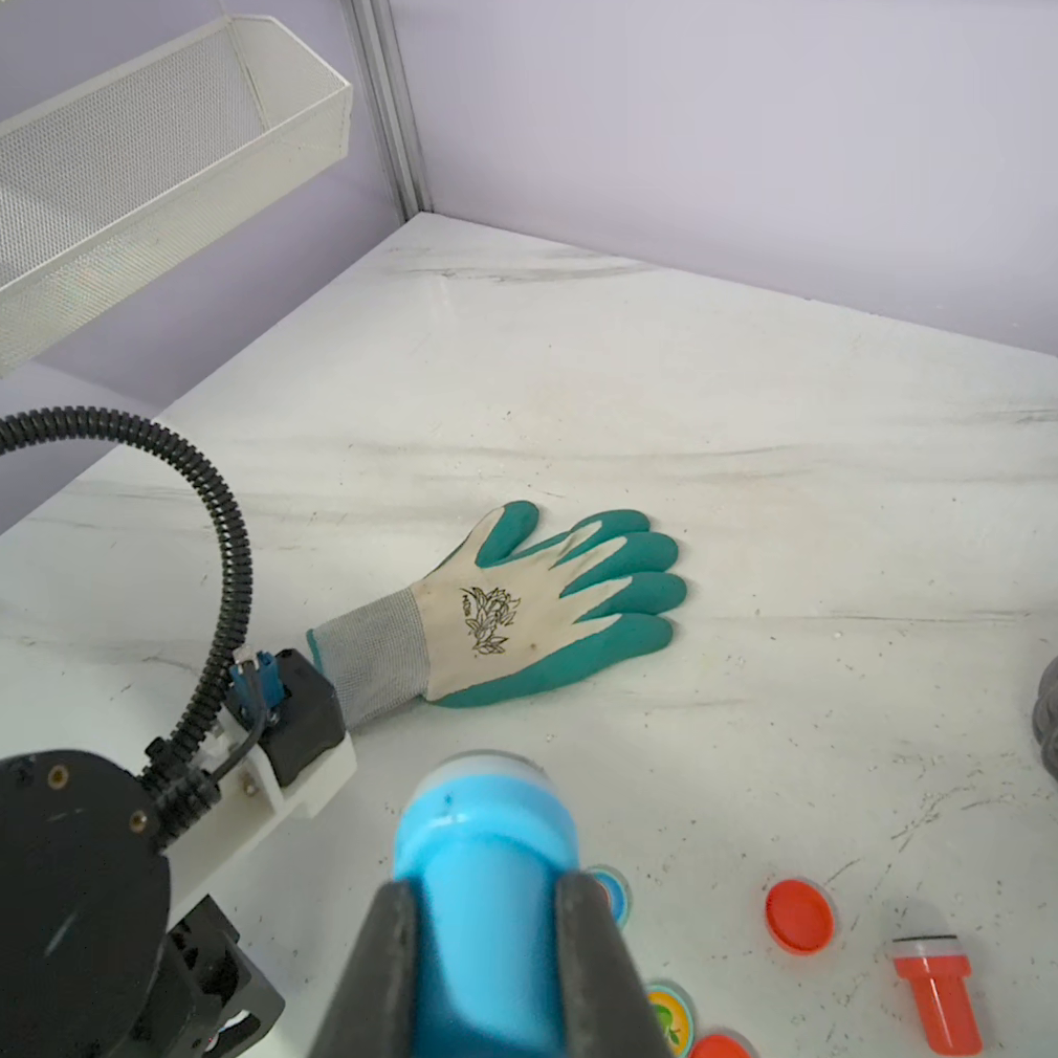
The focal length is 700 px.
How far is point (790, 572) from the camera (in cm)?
41.4
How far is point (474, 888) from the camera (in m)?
0.081
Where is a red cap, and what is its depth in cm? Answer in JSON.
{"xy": [797, 908], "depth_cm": 30.3}
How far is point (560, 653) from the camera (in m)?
0.391
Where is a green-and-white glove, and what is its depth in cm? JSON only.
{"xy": [518, 620], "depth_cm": 41.5}
